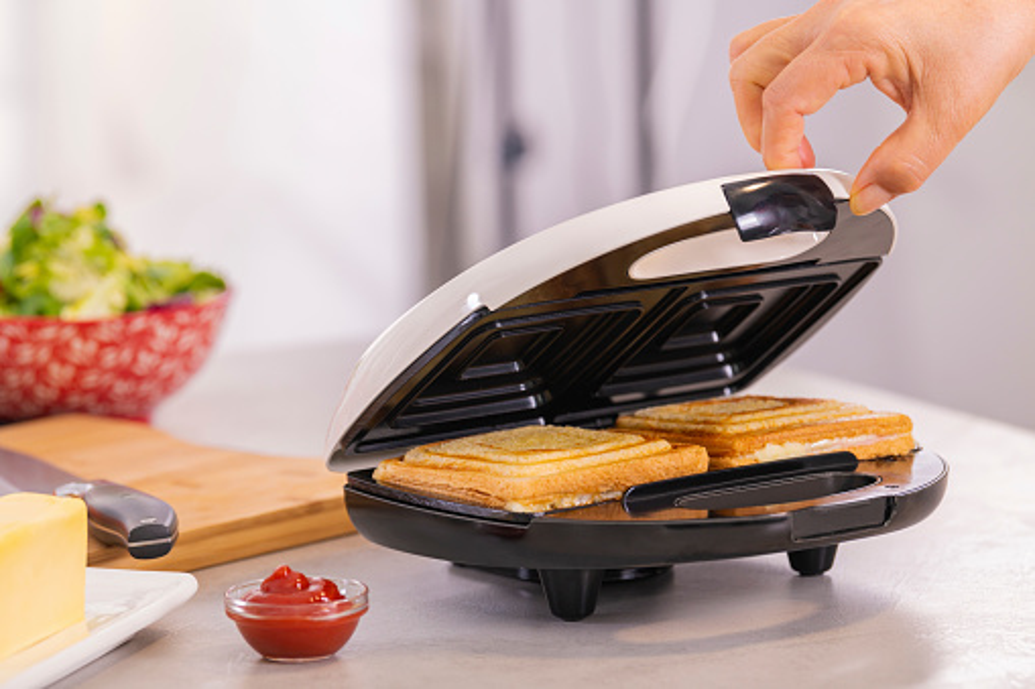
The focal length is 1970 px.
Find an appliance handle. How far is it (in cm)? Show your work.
Position in the image: (731, 480)
Edges: (623, 500), (855, 456)
Apparent span = sqrt((855 - 623)^2 + (500 - 456)^2) = 236 px
Physical span: about 9.1 cm
Depth = focal length * physical span / apparent span = 1970 * 9.1 / 236 = 76.0 cm
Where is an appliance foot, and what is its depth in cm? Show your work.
Position in the image: (572, 592)
Edges: (543, 588), (598, 592)
Apparent span = sqrt((598 - 543)^2 + (592 - 588)^2) = 55 px
Physical span: about 2.1 cm
Depth = focal length * physical span / apparent span = 1970 * 2.1 / 55 = 75.2 cm
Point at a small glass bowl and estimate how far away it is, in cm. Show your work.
Position in the image: (297, 622)
Edges: (230, 618), (358, 620)
Apparent span = sqrt((358 - 230)^2 + (620 - 618)^2) = 128 px
Physical span: about 4.7 cm
Depth = focal length * physical span / apparent span = 1970 * 4.7 / 128 = 72.3 cm
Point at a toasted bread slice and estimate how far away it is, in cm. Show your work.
Position in the image: (537, 468)
Edges: (375, 476), (704, 460)
Apparent span = sqrt((704 - 375)^2 + (476 - 460)^2) = 329 px
Physical span: about 12.9 cm
Depth = focal length * physical span / apparent span = 1970 * 12.9 / 329 = 77.2 cm
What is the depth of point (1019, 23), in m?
0.787
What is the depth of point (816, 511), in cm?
73.9
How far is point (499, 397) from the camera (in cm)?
86.7
